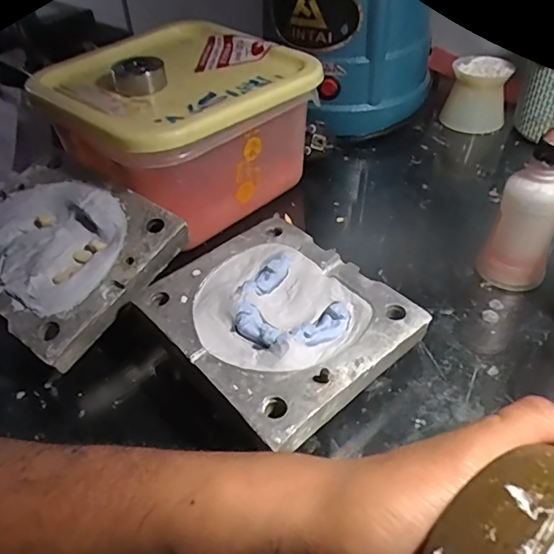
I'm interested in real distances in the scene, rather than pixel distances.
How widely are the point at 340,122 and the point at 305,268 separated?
0.201 meters

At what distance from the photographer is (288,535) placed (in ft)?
0.488

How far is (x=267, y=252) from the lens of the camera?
1.029 feet

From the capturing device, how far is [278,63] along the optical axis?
37.8 centimetres

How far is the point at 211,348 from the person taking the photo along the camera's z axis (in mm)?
262

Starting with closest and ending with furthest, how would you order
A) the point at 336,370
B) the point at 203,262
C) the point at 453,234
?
the point at 336,370 < the point at 203,262 < the point at 453,234

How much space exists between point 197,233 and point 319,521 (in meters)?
0.252

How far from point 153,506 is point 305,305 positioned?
0.499 ft

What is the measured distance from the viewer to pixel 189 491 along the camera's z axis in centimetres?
15.9

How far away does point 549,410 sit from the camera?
170 millimetres

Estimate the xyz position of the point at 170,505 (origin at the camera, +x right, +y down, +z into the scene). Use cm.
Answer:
(-3.3, 7.1, 15.8)

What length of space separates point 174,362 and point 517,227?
233mm

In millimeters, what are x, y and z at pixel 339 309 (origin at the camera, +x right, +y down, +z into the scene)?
(35, 18, 283)

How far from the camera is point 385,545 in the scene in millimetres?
141

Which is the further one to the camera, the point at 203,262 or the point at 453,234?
the point at 453,234

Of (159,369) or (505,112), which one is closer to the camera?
(159,369)

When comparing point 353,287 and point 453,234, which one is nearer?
point 353,287

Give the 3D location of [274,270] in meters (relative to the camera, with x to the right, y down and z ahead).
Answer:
(-0.002, -0.004, 0.300)

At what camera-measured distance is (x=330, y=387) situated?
24.0 centimetres

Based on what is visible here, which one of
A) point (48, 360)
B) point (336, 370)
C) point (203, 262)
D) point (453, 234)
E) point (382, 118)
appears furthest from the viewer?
point (382, 118)

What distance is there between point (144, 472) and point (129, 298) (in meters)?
0.147

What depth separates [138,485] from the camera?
0.536 feet

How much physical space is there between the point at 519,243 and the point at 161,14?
0.853 m
